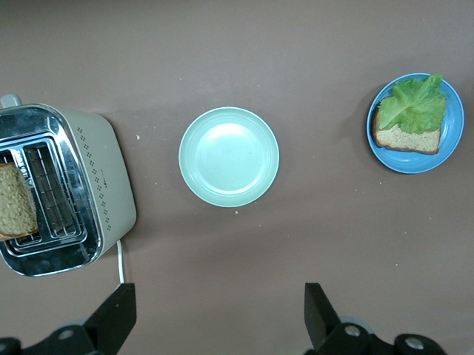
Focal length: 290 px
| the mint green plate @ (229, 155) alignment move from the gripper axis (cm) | left by 1.0; up by 7.6 |
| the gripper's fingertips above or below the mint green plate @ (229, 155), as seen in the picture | below |
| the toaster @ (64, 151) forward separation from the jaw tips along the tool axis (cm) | 24.8 |
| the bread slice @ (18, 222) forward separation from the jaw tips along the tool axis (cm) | 24.2 |
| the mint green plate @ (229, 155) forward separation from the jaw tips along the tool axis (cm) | 42.8 |
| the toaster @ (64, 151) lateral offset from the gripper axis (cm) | left by 23.8 |
